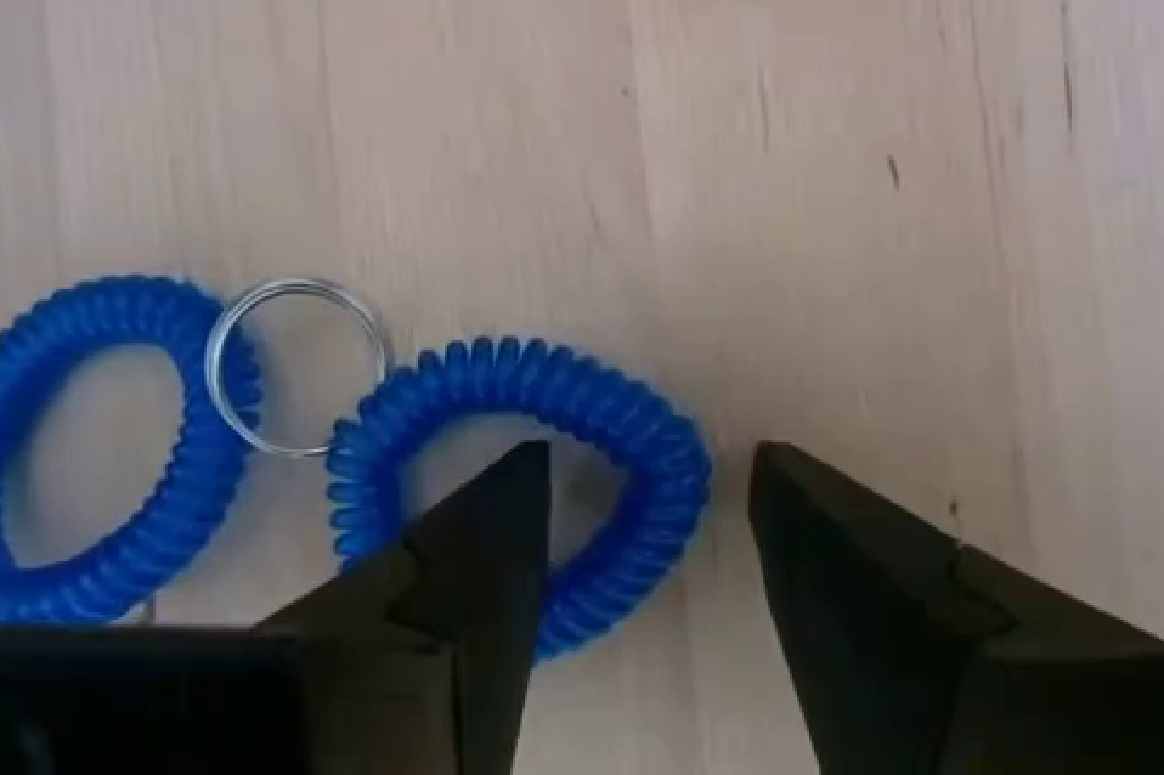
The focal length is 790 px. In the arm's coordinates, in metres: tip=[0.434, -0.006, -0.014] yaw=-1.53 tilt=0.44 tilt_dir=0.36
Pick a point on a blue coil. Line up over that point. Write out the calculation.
Blue coil: pixel (616, 416)
Spot straight below the gripper: (655, 482)
Offset right in the image ≈ -0.004 m
Offset up in the image ≈ 0.009 m
Image right, in the arm's axes = (cos(yaw), sin(yaw)) = (cos(-1.53), sin(-1.53)) = (0.041, -0.999)
Image up, in the arm's axes = (-sin(yaw), cos(yaw)) = (0.999, 0.041)
Move = offset right × image right + offset up × image up = -0.004 × (0.041, -0.999) + 0.009 × (0.999, 0.041) = (0.009, 0.004) m
New position = tip + move = (0.434, -0.006) + (0.009, 0.004) = (0.443, -0.002) m
Distance to move = √(0.009² + 0.004²) = 0.010 m
Lined up before the move (within 0.02 m)? 0.010 < 0.02, so yes
